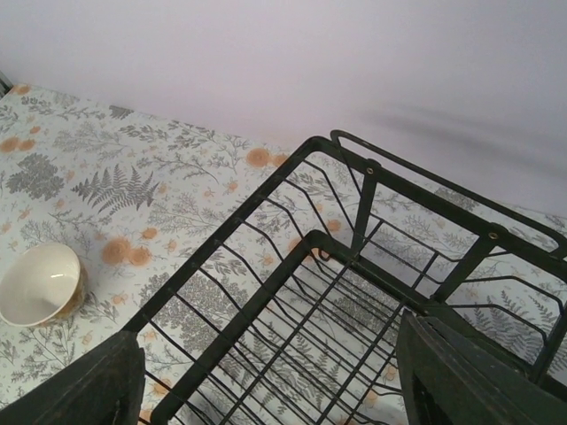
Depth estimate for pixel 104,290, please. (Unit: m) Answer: roughly 0.522m
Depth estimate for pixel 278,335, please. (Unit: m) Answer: roughly 0.470m
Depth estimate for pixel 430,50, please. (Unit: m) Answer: roughly 0.397m
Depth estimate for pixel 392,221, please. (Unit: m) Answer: roughly 0.539m
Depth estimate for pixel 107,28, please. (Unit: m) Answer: roughly 0.552m
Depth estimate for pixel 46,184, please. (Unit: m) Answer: roughly 0.636m
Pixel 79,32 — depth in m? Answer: roughly 0.582m
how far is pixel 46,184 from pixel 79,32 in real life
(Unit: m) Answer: roughly 0.259m
